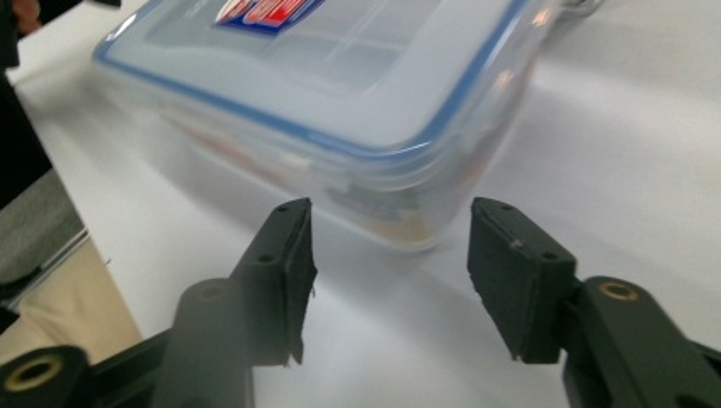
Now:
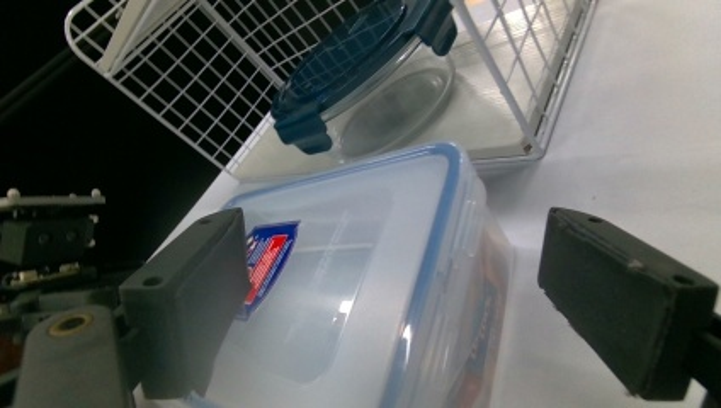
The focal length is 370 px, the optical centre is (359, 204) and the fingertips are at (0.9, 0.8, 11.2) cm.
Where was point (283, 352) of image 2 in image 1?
[322, 67]
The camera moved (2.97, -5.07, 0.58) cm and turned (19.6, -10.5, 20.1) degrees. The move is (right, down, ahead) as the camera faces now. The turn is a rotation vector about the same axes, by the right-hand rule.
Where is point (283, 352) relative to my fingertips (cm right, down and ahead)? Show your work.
Match in image 1: (322, 67)
Lens distortion: small
Corrected for the turn = (322, 67) rotated by (-19.6, 10.5, -20.1) degrees = (369, 206)
Disparity in y = 206 - 352 = -146 px
Pixels from centre = 206 - 204 = 2 px
Depth = (focal length * move down - pixels from centre * move ahead) / disparity = (370 * (-5.07) - 2 * 0.58) / (-146) = (-1875.9 - 1.16) / (-146) = -1877.06 / (-146) = 12.9 cm
Right of the camera = (x - centre x) * depth / focal length = (283 - 359) * 12.9 / 370 = -2.6 cm
Down from the camera = (y - centre y) * depth / focal length = (352 - 204) * 12.9 / 370 = 5.2 cm
Offset = (right, down, depth) - fingertips = (-2.6, 5.2, 12.9) - (0.9, 0.8, 11.2) = (-3.5, 4.4, 1.7) cm
Would closing now pinch that exact spot? no
